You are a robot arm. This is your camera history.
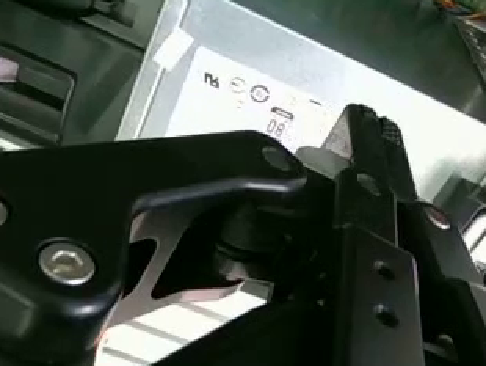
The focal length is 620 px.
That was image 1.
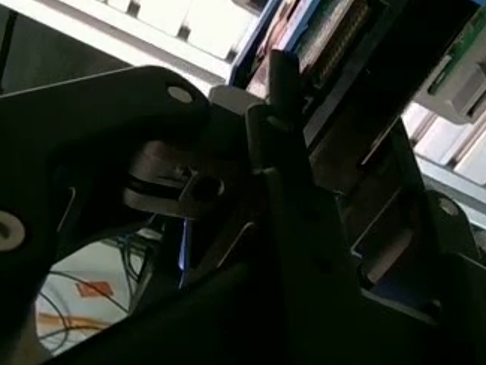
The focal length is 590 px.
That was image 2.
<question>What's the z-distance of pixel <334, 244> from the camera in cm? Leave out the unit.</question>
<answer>9.2</answer>
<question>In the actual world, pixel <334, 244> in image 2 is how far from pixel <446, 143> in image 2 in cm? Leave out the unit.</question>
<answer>40.4</answer>
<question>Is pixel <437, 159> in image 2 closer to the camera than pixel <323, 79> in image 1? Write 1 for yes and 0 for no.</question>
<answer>0</answer>
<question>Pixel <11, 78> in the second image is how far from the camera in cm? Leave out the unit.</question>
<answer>140.6</answer>
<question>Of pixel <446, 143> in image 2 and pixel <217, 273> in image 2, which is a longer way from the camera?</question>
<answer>pixel <446, 143> in image 2</answer>
